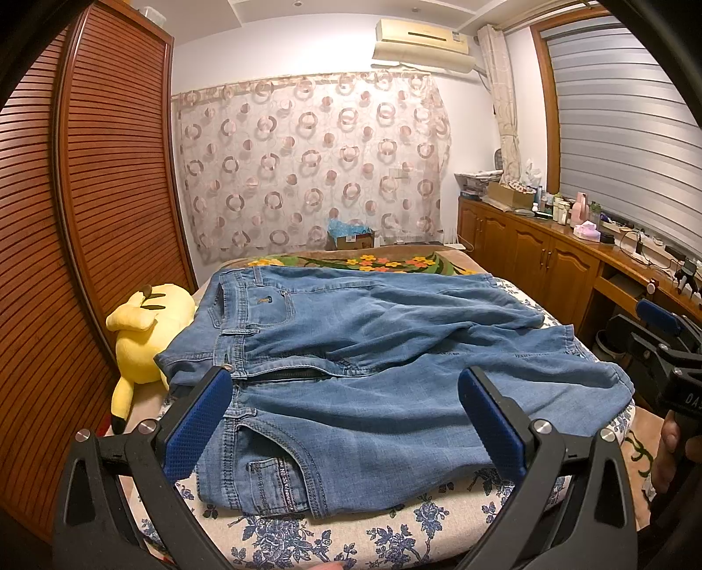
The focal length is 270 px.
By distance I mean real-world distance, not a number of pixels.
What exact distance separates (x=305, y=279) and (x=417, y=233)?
1.84 meters

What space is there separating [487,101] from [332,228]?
1.80m

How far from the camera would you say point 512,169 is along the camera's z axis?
1614 mm

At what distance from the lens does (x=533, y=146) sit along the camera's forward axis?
1412 millimetres

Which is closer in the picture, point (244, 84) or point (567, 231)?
point (567, 231)

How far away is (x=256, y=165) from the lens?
1.79 m

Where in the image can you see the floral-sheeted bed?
[307,535]

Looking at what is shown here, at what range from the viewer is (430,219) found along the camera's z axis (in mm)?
2093

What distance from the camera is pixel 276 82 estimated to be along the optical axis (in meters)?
1.52

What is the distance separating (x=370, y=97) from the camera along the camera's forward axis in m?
1.65

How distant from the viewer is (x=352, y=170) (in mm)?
1906

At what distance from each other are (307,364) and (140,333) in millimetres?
475

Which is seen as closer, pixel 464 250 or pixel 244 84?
pixel 244 84

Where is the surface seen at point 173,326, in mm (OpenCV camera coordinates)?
(-442, 83, 607)

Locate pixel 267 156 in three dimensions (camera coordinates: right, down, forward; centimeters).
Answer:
(-56.5, -102.4, 177.5)

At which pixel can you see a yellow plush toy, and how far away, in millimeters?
[145,333], 511 millimeters

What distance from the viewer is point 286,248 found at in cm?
209.1

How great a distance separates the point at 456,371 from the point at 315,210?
74.16 inches
